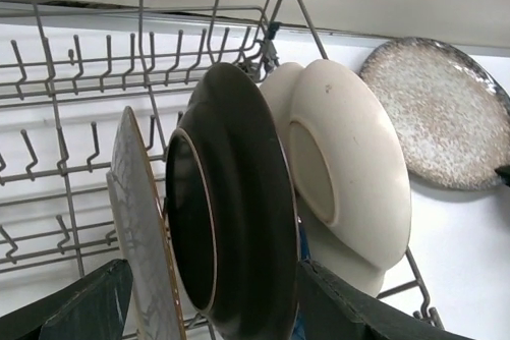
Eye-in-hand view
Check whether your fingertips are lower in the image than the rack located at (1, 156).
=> Yes.
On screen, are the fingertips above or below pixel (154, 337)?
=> In the picture, the fingertips are above pixel (154, 337).
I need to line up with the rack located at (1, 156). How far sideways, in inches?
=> Best guess: 9 in left.
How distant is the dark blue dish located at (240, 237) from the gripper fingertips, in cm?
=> Approximately 8 cm.
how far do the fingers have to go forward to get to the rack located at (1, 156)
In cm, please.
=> Approximately 24 cm.
